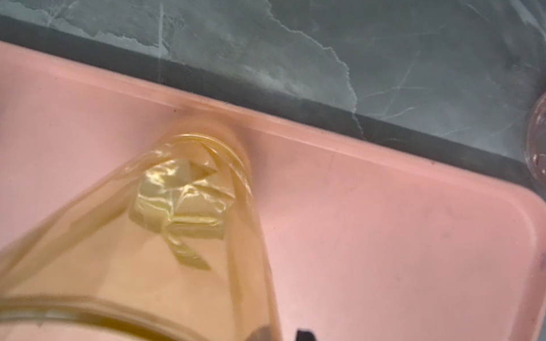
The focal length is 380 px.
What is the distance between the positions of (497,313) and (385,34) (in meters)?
0.16

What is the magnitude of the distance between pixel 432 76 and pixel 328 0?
0.220ft

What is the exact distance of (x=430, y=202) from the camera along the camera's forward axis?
0.699 feet

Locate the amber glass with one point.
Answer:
[121, 276]

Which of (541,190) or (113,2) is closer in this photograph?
(113,2)

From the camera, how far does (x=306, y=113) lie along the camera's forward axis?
8.09 inches

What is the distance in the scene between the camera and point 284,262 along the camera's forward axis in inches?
8.45

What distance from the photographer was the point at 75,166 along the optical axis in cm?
20.2

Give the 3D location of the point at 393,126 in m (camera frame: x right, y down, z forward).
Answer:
(0.066, -0.023, 0.208)

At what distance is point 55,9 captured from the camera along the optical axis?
0.19 m

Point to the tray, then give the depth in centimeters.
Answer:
[389, 229], 21.5 centimeters

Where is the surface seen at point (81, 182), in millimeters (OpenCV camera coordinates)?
(-101, 5, 204)

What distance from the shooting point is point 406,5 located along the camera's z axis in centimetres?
19.9

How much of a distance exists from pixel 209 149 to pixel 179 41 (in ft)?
0.18

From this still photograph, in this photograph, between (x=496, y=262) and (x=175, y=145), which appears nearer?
(x=175, y=145)

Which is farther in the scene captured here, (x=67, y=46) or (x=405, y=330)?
(x=405, y=330)

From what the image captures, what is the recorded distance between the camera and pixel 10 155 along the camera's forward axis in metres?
0.20

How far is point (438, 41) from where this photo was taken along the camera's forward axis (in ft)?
0.66
